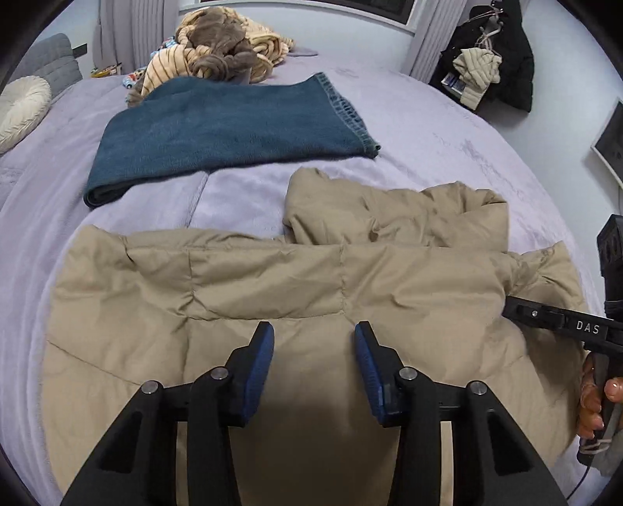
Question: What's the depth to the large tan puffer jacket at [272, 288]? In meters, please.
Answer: 0.144 meters

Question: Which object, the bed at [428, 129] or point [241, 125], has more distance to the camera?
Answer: The bed at [428, 129]

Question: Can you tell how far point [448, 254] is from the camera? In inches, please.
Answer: 6.2 inches

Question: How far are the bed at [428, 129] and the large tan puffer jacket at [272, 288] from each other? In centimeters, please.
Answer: 58.9 centimeters

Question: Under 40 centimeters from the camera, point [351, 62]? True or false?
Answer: False

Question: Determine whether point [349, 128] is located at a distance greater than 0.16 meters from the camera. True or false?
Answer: True

